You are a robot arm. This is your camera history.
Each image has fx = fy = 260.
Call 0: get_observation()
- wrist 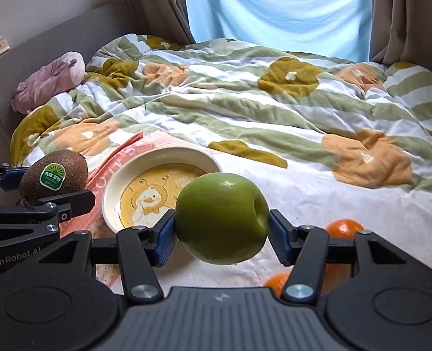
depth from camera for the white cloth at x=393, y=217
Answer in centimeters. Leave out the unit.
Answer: 33
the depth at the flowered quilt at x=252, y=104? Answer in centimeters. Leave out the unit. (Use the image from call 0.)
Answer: 89
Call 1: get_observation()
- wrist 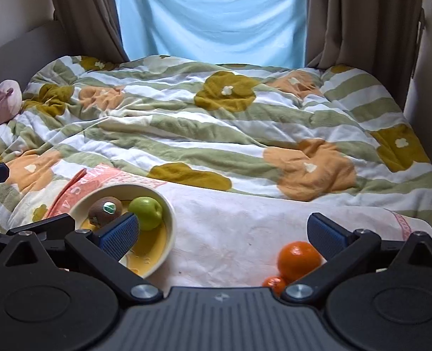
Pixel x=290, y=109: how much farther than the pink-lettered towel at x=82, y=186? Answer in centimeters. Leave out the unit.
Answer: 38
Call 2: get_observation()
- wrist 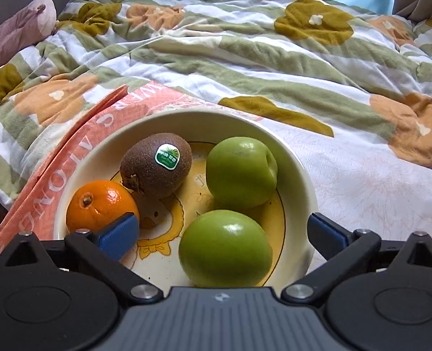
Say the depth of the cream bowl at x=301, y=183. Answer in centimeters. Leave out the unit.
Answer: 18
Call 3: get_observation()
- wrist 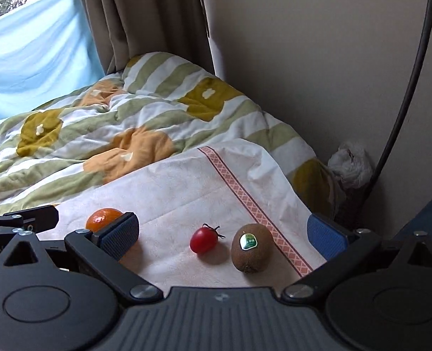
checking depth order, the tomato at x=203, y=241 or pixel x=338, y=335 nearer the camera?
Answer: pixel x=338, y=335
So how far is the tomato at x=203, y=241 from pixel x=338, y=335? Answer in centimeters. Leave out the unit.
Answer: 27
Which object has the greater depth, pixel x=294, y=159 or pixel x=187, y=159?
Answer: pixel x=294, y=159
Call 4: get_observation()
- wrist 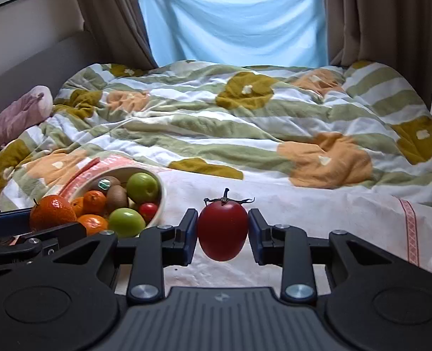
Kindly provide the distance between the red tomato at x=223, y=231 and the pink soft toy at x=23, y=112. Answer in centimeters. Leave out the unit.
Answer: 129
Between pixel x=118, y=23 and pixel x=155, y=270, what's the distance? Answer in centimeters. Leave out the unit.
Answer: 173
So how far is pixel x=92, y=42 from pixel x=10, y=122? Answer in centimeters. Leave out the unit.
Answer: 86
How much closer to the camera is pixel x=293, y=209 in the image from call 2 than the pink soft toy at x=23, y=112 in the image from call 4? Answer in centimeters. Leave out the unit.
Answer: 80
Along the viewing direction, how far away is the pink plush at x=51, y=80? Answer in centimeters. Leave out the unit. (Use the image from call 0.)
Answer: 98
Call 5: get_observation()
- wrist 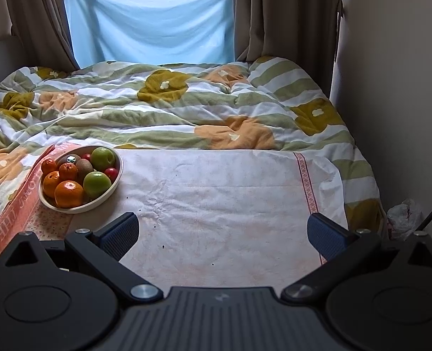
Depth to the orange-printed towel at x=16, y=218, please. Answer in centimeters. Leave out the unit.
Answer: 44
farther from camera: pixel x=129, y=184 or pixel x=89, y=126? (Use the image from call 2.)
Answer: pixel x=89, y=126
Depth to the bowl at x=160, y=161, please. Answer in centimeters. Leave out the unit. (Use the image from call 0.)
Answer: 47
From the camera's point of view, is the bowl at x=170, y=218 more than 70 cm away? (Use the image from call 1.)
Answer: No
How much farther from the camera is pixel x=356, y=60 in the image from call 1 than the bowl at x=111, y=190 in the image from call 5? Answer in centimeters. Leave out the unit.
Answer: 55
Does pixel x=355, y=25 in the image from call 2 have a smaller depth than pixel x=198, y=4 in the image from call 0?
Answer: Yes
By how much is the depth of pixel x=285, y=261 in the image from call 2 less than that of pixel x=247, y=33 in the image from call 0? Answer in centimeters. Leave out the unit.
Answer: 128
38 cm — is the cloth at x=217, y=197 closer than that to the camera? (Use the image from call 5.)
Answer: No
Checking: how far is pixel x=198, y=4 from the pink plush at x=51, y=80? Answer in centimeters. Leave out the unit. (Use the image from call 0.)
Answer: 104
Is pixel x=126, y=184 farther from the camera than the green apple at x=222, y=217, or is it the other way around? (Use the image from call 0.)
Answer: pixel x=126, y=184
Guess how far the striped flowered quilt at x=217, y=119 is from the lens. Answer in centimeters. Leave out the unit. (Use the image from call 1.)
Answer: 92
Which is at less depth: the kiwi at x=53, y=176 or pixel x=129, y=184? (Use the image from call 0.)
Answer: kiwi at x=53, y=176
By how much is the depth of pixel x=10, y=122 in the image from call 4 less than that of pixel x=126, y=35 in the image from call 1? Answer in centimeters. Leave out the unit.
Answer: 51
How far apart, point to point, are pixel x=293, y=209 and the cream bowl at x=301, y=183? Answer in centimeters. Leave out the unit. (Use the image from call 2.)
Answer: 2
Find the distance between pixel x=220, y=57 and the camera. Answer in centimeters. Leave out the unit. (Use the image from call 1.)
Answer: 146
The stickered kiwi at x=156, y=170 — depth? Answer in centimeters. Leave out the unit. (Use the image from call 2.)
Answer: 19
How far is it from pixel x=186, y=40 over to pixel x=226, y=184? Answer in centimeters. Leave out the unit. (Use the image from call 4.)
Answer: 141
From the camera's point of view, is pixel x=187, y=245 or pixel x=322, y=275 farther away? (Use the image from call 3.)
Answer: pixel x=187, y=245
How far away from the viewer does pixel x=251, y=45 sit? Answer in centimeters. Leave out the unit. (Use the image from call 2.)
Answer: 64
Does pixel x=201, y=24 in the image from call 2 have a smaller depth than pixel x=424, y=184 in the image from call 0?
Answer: No
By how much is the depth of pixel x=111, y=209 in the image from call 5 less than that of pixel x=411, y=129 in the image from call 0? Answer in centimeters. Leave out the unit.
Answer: 18
